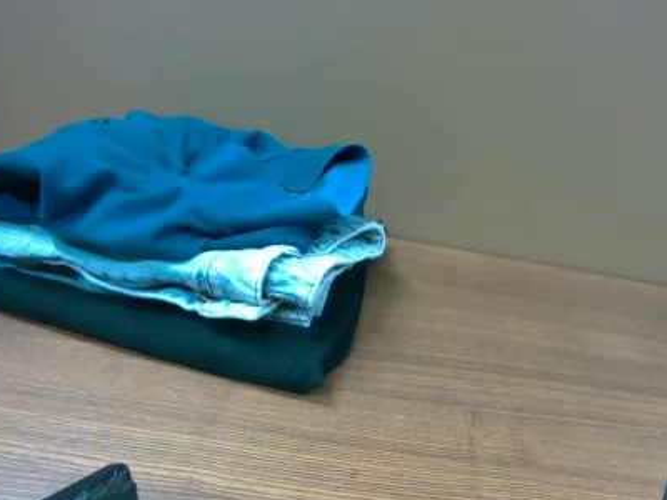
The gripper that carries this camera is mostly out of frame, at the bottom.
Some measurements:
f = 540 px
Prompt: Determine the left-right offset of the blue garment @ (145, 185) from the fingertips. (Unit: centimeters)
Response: left by 18.5 centimeters

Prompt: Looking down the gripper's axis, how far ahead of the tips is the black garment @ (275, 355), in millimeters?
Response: 244 millimeters

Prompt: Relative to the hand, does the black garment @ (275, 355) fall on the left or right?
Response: left

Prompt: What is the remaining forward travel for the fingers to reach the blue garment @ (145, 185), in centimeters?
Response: 31.0 centimeters

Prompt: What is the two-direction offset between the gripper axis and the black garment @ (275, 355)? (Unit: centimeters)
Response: left by 8.8 centimeters; down by 12.3 centimeters

